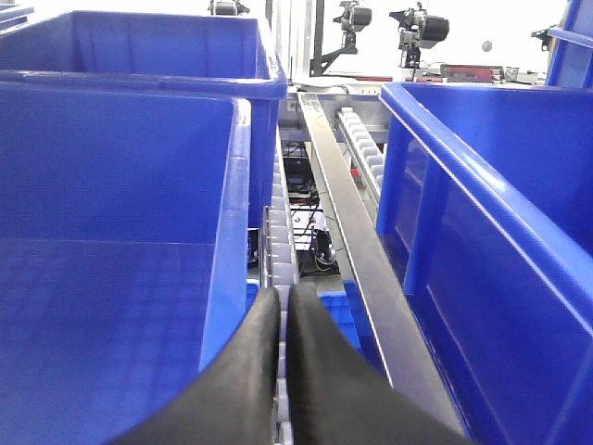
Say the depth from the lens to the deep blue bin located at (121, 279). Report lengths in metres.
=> 0.426 m
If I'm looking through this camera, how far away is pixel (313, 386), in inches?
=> 2.9 in
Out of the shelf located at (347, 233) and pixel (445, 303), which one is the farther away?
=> The shelf located at (347, 233)
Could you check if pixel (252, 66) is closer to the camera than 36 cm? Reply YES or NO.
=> NO
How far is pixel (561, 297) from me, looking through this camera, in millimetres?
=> 191 mm
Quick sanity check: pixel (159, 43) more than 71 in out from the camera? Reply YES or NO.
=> NO
